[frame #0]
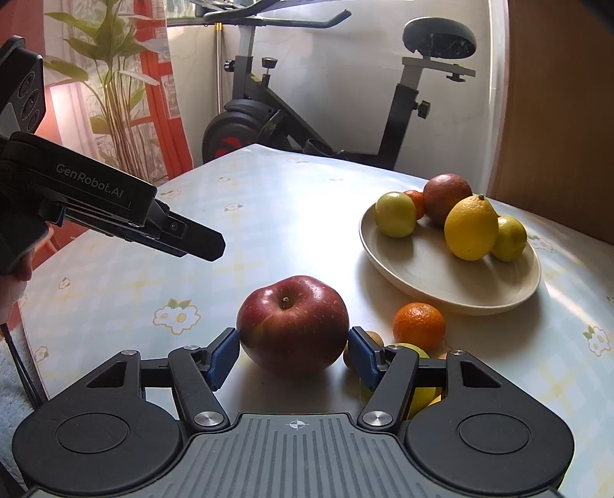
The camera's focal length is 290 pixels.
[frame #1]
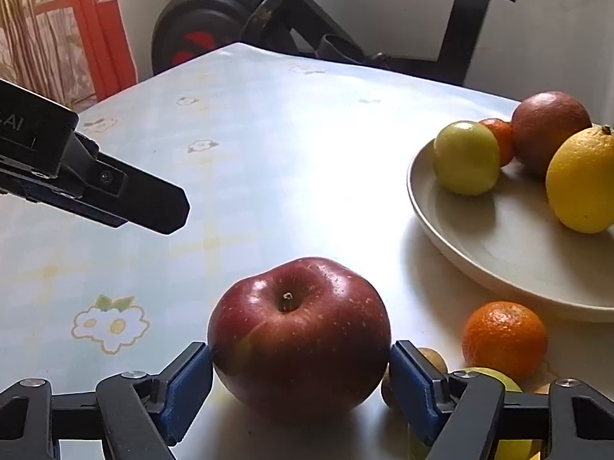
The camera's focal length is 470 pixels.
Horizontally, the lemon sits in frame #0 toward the right.
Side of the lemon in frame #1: right.
